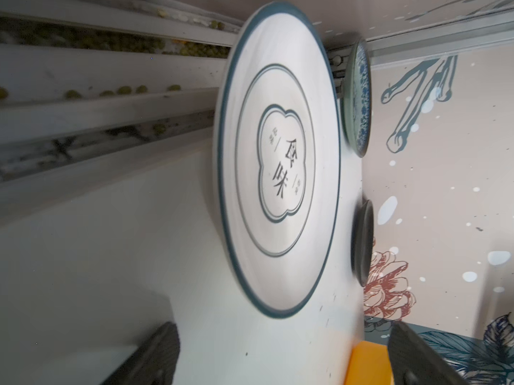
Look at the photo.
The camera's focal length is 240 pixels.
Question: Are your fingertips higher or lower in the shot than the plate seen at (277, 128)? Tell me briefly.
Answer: The fingertips are lower in the shot.

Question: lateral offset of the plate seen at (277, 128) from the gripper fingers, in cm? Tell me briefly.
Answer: Just about 0.1 cm left.

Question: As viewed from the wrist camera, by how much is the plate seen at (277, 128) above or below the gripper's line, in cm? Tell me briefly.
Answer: Offset is 5.5 cm up.

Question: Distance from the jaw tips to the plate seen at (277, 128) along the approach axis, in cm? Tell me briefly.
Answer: About 9.3 cm, forward only.

